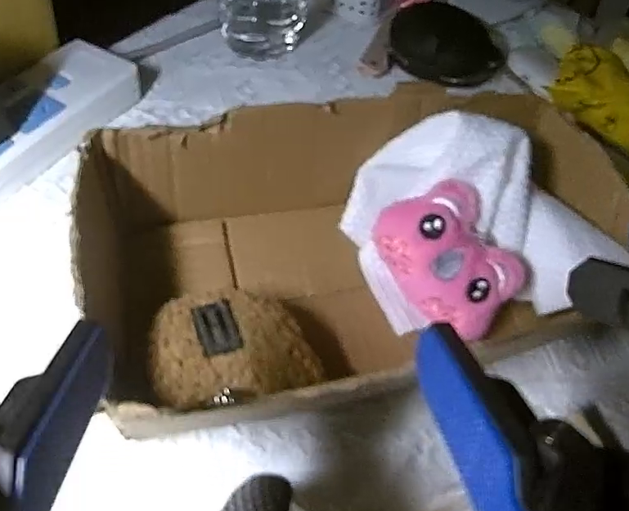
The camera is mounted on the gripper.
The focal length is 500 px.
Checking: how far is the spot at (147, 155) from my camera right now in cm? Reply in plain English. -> Relative to the camera, the spot at (147, 155) sits at a depth of 21.7 centimetres.
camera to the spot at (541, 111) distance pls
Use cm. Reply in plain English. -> Measured from the camera, the spot at (541, 111) is 27.0 centimetres away.
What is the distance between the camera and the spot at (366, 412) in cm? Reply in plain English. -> The estimated depth of the spot at (366, 412) from the camera is 21.9 centimetres.
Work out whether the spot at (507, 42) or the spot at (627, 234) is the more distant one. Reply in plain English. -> Between the spot at (507, 42) and the spot at (627, 234), the one lying at greater depth is the spot at (507, 42).
